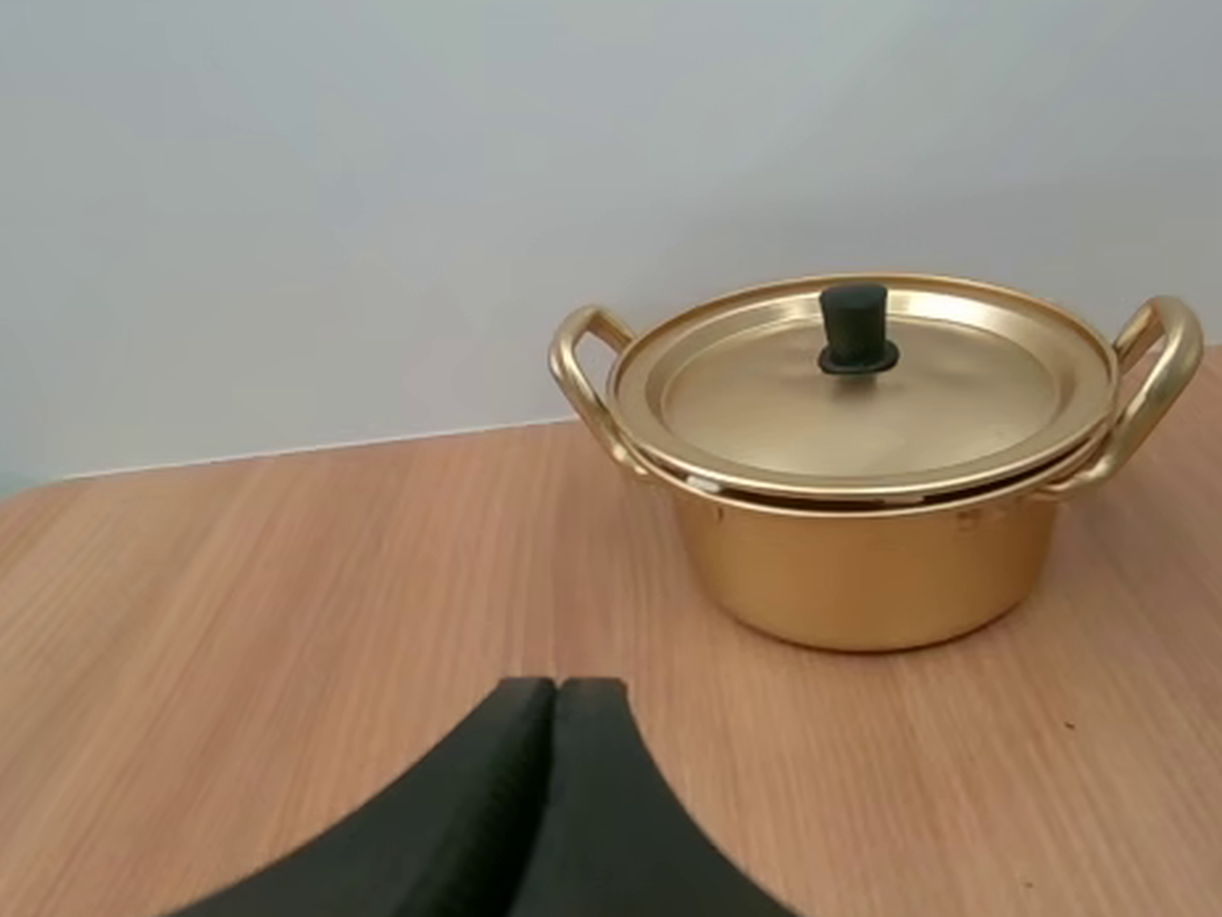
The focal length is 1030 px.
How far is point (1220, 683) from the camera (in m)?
0.301
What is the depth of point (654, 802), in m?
0.089
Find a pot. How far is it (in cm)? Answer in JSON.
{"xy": [867, 451], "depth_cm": 30.1}
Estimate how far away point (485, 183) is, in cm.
44.5
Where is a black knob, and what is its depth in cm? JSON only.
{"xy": [854, 309], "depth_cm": 32.7}
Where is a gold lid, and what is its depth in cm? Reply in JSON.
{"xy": [749, 399], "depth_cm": 33.8}
